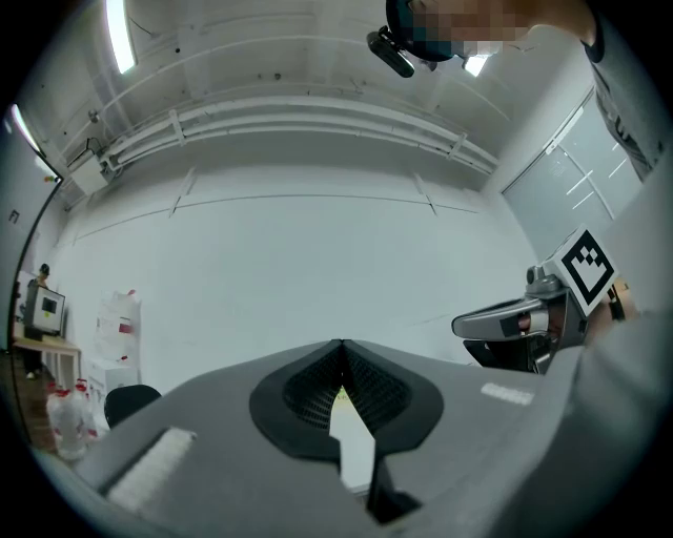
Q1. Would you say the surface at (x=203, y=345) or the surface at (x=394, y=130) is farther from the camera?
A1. the surface at (x=394, y=130)

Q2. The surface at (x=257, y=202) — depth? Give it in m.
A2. Maybe 1.09 m.

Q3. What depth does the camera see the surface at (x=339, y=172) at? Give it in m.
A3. Roughly 1.36 m from the viewpoint.

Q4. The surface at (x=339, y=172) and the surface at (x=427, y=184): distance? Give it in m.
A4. About 1.03 m.

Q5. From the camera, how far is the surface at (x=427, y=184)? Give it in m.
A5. Roughly 1.56 m from the viewpoint.

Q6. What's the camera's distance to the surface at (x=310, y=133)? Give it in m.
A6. About 1.63 m from the camera.

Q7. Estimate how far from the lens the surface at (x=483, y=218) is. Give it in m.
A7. Roughly 1.58 m from the viewpoint.

